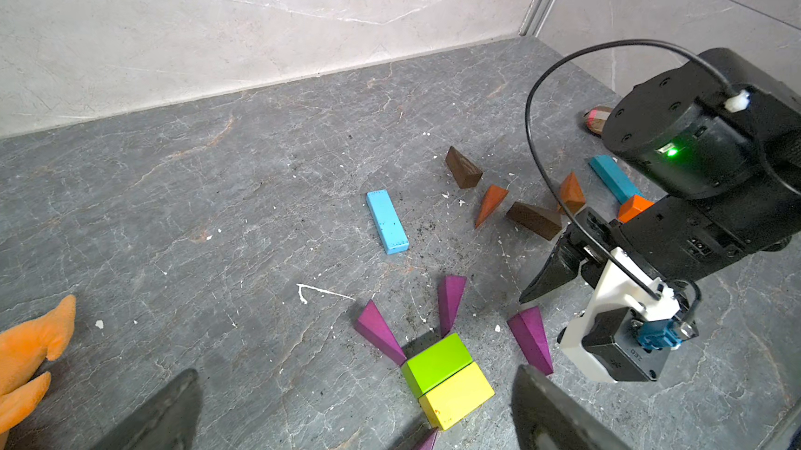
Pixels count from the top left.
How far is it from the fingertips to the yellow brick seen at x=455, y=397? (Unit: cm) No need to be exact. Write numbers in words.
twenty-three centimetres
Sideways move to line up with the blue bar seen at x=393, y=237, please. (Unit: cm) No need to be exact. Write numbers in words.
five centimetres to the right
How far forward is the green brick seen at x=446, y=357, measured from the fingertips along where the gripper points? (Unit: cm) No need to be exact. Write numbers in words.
fifteen centimetres
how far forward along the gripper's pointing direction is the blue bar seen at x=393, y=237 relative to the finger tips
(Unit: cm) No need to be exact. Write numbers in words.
twenty-seven centimetres
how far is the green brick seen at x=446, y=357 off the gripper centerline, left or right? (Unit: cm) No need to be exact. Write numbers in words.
nine centimetres to the right
